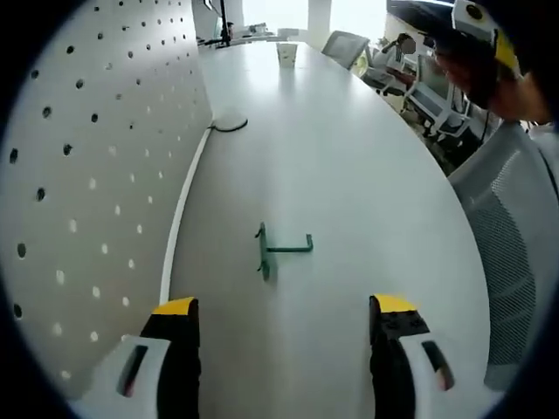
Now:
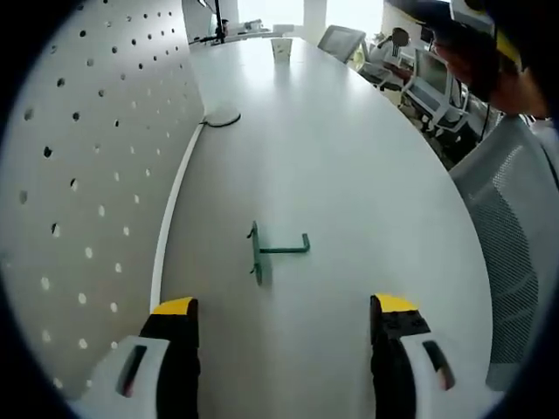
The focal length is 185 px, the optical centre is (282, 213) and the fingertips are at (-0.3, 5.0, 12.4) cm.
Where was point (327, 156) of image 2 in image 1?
[331, 161]
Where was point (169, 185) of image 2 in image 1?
[179, 187]
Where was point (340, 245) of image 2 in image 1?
[341, 246]
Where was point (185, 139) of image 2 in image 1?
[194, 143]
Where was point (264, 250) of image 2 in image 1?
[270, 249]
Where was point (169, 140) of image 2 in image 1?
[180, 144]
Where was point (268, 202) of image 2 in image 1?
[274, 204]
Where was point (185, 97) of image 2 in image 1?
[195, 103]
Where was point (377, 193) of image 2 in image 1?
[378, 197]
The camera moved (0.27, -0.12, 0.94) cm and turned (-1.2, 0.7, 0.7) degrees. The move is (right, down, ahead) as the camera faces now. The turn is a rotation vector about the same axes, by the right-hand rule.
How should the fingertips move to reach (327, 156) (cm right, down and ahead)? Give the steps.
Same point in image 1: (331, 161)
Lens distortion: small
Corrected for the turn = (331, 161) rotated by (1.2, -0.7, -0.7) degrees = (328, 156)
Parallax in x = 328 - 327 = 1 px, too small to triangulate
Depth: about 18.9 cm
Right of the camera: about 4.9 cm
Down from the camera: about -6.1 cm
From the fingertips = (right, down, depth) - fingertips = (4.9, -6.1, 18.9) - (-0.3, 5.0, 12.4) = (5.2, -11.1, 6.5) cm
Is that point where the fingertips would close? no
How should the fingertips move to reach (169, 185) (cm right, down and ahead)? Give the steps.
Same point in image 1: (179, 187)
Lens distortion: too large to triangulate
Depth: about 15.4 cm
Right of the camera: about -10.9 cm
Down from the camera: about -2.7 cm
From the fingertips = (right, down, depth) - fingertips = (-10.9, -2.7, 15.4) - (-0.3, 5.0, 12.4) = (-10.6, -7.7, 3.0) cm
Is that point where the fingertips would close? no
